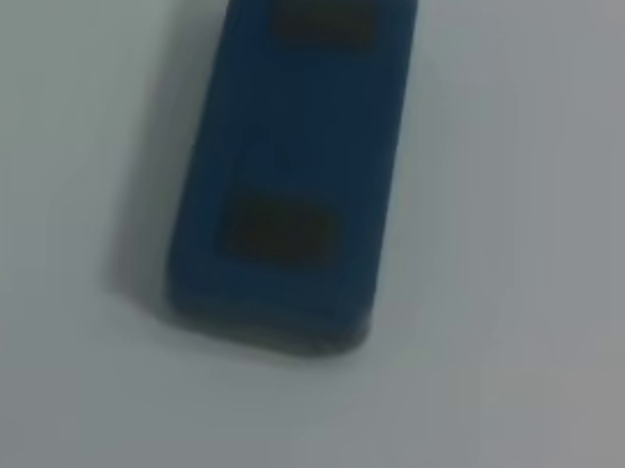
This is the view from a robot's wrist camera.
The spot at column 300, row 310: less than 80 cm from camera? yes
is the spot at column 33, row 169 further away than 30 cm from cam yes
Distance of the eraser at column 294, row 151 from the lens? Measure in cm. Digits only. 35.3
